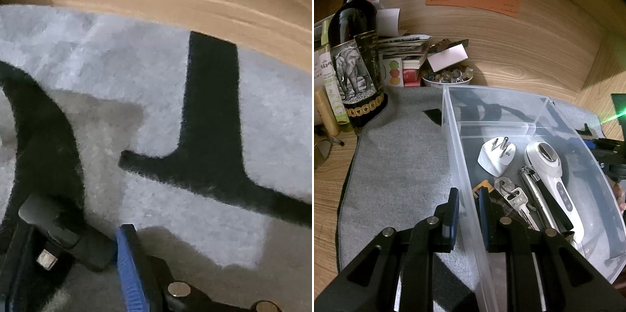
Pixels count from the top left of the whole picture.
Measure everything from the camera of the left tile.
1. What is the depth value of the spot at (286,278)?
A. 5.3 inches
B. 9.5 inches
A. 5.3 inches
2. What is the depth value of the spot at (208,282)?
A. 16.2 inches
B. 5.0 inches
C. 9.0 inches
B. 5.0 inches
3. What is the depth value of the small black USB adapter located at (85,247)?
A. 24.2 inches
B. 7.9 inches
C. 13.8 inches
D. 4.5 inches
D. 4.5 inches
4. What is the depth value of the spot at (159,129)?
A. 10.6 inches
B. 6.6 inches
B. 6.6 inches
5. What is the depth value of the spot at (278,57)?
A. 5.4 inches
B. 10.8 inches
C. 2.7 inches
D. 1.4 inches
B. 10.8 inches
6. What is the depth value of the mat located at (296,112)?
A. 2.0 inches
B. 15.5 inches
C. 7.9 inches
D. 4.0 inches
C. 7.9 inches
